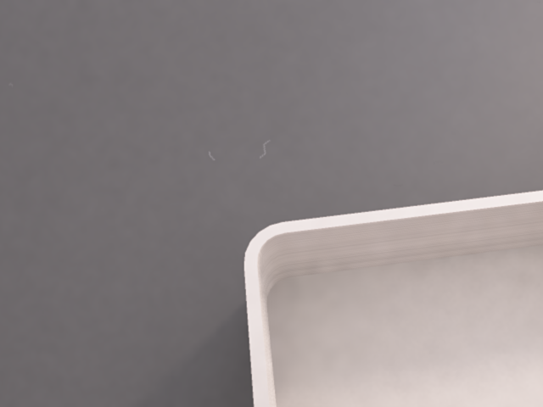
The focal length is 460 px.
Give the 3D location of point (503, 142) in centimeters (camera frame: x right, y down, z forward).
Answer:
(12.2, -3.2, 23.7)

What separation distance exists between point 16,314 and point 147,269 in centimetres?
5.7

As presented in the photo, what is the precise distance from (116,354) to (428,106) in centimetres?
20.0

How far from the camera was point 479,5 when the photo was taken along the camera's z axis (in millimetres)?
296

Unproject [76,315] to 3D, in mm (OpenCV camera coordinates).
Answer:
(-83, 48, 204)

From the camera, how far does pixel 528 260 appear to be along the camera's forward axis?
0.649 ft

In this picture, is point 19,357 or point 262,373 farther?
point 19,357

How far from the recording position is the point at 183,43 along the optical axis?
294mm

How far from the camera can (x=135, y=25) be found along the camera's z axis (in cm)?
30.7

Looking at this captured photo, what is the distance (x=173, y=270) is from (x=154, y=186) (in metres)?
0.049

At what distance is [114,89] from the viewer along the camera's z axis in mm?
277

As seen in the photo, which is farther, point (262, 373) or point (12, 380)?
point (12, 380)

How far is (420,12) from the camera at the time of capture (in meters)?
0.296

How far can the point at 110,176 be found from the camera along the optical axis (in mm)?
243

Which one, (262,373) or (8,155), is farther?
(8,155)

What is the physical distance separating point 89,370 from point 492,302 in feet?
0.552

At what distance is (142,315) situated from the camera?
0.202 m
